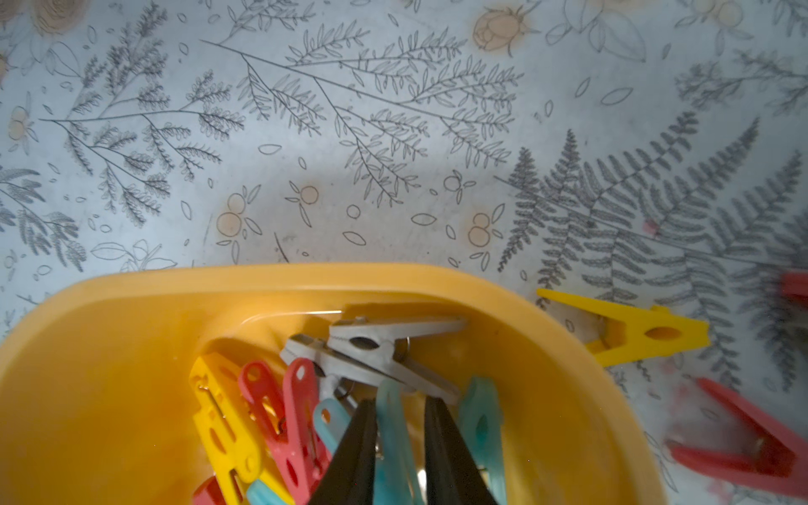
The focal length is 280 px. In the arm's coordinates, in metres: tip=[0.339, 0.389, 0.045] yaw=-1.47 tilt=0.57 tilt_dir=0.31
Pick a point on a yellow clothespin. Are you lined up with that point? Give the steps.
Yellow clothespin: at (633, 332)
Going straight down, the gripper lands at: (401, 414)
Error right in the picture ≈ 0.082 m
Error up in the picture ≈ 0.025 m
Picture right, in the arm's axes = (cos(yaw), sin(yaw)) = (cos(-1.47), sin(-1.47)) = (0.101, -0.995)
Picture up, in the arm's axes = (-sin(yaw), cos(yaw)) = (0.995, 0.101)
Move = error right · picture right + error up · picture up = 0.082 · (0.101, -0.995) + 0.025 · (0.995, 0.101) = (0.033, -0.079) m
Target = tip + move = (0.339, 0.389) + (0.033, -0.079) = (0.372, 0.310) m
Length of the move = √(0.033² + (-0.079)²) = 0.086 m
Lined up (within 0.02 m)? 0.086 ≥ 0.02, so no
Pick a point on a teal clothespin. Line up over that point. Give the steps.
Teal clothespin: at (393, 420)
Going straight down, the gripper lands at: (401, 414)
Error right in the picture ≈ -0.002 m
Error up in the picture ≈ -0.001 m
Picture right, in the arm's axes = (cos(yaw), sin(yaw)) = (cos(-1.47), sin(-1.47)) = (0.101, -0.995)
Picture up, in the arm's axes = (-sin(yaw), cos(yaw)) = (0.995, 0.101)
Move = error right · picture right + error up · picture up = -0.002 · (0.101, -0.995) + (-0.001) · (0.995, 0.101) = (-0.001, 0.002) m
Target = tip + move = (0.339, 0.389) + (-0.001, 0.002) = (0.338, 0.391) m
Length of the move = √((-0.001)² + 0.002²) = 0.002 m
Already lined up (within 0.02 m)? 0.002 < 0.02, so yes
